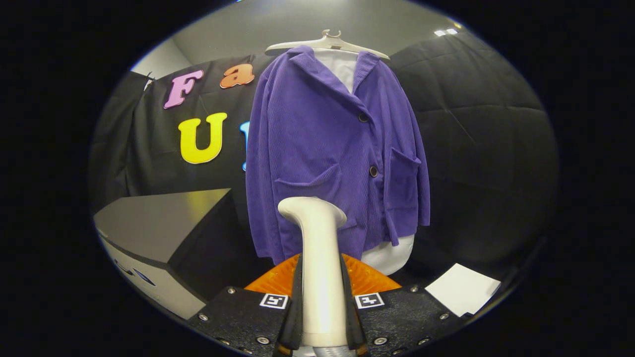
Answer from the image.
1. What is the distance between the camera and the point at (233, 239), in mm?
Roughly 297 mm.
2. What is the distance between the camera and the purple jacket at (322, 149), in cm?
Maybe 32.5 cm.
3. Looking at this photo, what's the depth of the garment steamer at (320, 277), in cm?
Its depth is about 9.5 cm.
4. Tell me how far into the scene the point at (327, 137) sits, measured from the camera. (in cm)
32.2 cm, roughly.
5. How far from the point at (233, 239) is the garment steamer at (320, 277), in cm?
It comes to 28.5 cm.
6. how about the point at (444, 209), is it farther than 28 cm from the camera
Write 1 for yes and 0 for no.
1
